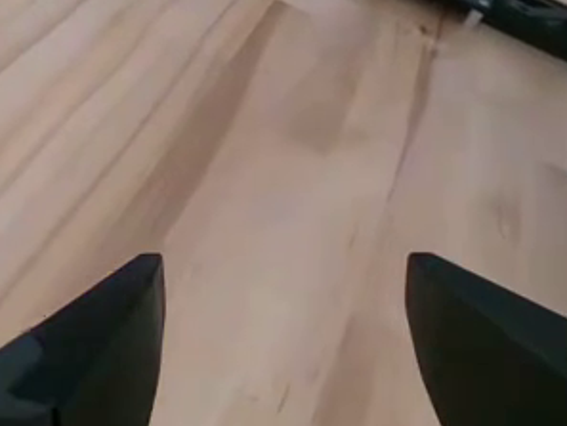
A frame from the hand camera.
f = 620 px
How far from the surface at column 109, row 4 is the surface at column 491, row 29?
0.361 meters.
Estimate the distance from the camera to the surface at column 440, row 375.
0.096 meters.
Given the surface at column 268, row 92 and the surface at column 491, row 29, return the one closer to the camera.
The surface at column 268, row 92.
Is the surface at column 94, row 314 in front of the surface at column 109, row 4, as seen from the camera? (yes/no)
Yes.
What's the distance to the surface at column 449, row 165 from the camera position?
0.453 meters.
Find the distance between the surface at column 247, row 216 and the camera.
0.365 meters.
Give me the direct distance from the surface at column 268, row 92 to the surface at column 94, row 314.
0.373 meters.
